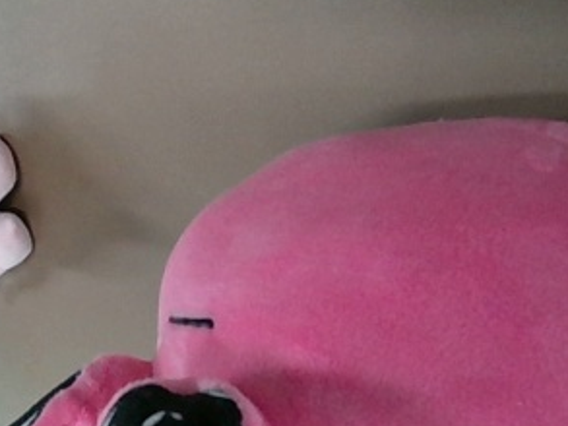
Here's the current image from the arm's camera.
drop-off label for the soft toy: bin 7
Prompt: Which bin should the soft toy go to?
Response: Bin 7

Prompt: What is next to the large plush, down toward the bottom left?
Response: A smaller pink fuzzy piece with black patches is next to it.

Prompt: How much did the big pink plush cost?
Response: The photo can't tell us what it cost.

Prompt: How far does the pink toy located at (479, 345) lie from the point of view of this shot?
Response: 173 millimeters.

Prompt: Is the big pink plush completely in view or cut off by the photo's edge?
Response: It is cut off by the edge of the photo.

